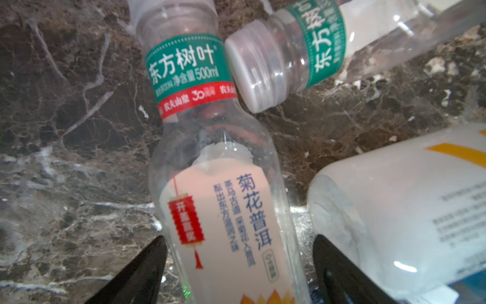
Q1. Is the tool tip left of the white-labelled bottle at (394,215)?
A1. Yes

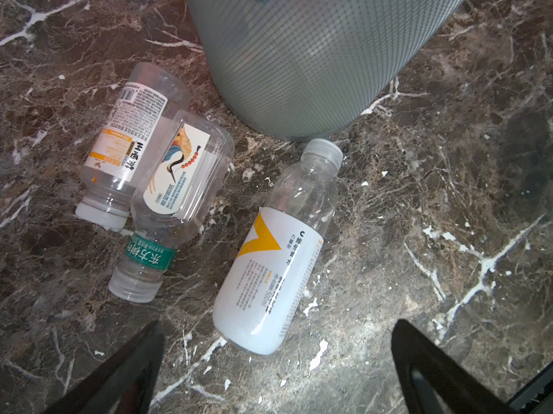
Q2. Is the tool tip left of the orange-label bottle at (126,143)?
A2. No

